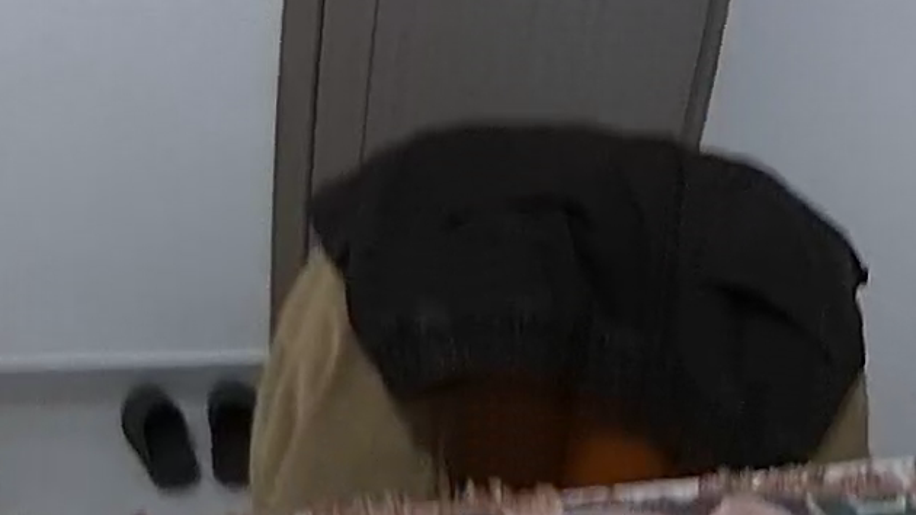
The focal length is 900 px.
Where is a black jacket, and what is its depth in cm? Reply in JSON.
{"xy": [655, 275], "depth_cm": 73.3}
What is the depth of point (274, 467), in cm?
70.8
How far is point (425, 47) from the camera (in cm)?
161.6
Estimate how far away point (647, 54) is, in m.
1.767
